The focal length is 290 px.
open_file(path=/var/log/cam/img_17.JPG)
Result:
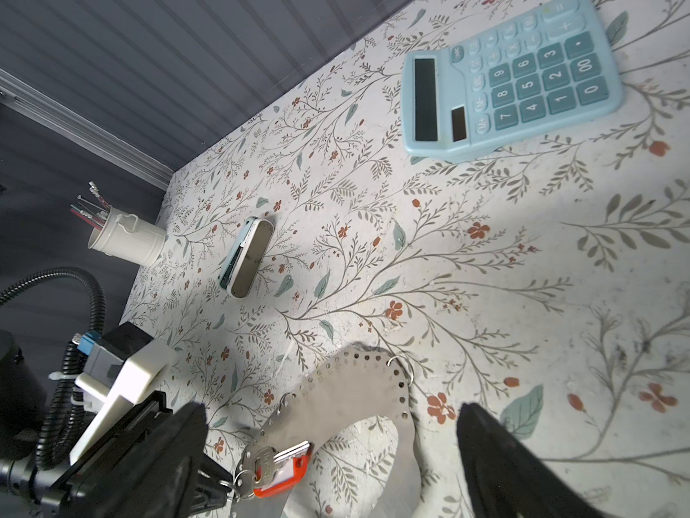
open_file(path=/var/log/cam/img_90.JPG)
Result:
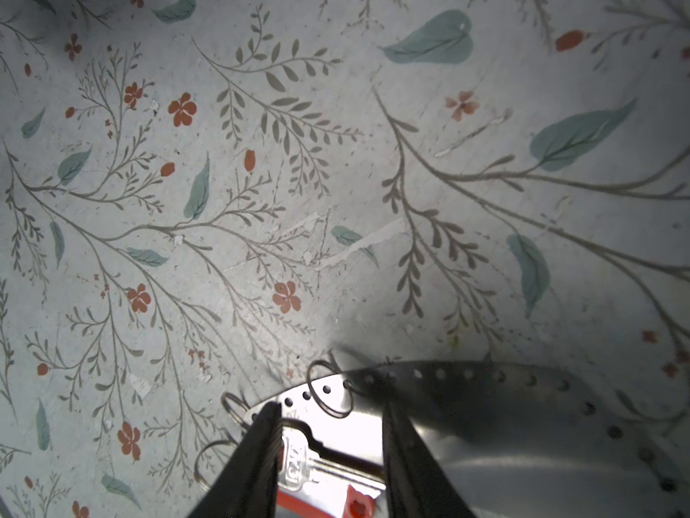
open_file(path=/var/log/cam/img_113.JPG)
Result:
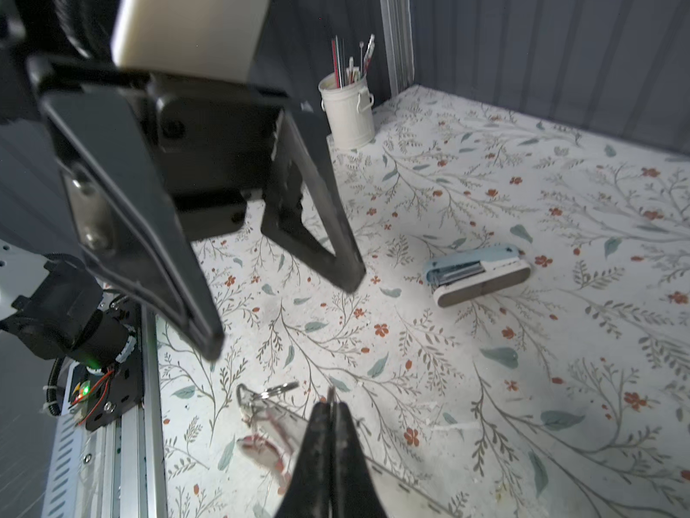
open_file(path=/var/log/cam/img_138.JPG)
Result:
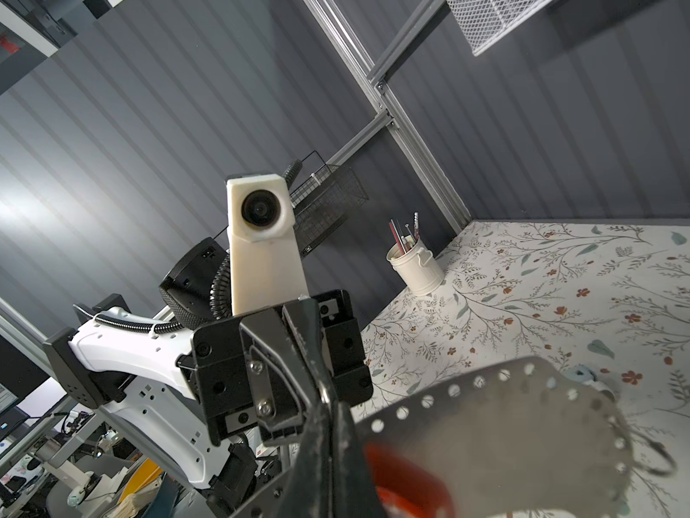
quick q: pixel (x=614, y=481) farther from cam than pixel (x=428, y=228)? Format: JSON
{"result": false}
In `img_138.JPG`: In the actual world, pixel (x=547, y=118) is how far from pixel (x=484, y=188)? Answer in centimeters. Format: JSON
{"result_cm": 25.6}
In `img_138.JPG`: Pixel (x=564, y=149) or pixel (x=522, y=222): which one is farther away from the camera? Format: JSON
{"result": "pixel (x=522, y=222)"}
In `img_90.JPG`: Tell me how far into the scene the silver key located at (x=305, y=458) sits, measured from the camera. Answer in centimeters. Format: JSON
{"result_cm": 13.0}
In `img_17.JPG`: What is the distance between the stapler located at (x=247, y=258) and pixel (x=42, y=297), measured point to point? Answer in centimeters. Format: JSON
{"result_cm": 56.7}
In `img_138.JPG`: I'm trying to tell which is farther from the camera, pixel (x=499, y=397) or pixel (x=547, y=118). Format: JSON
{"result": "pixel (x=547, y=118)"}
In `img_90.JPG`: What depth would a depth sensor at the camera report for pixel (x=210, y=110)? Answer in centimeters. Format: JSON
{"result_cm": 13.9}
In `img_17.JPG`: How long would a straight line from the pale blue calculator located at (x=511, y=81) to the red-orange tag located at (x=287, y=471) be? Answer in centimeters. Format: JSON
{"result_cm": 34.5}
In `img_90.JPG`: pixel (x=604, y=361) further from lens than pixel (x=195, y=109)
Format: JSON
{"result": false}
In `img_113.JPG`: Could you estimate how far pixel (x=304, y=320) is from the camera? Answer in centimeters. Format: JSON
{"result_cm": 37.6}
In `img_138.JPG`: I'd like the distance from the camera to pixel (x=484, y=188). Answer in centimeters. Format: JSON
{"result_cm": 76.1}
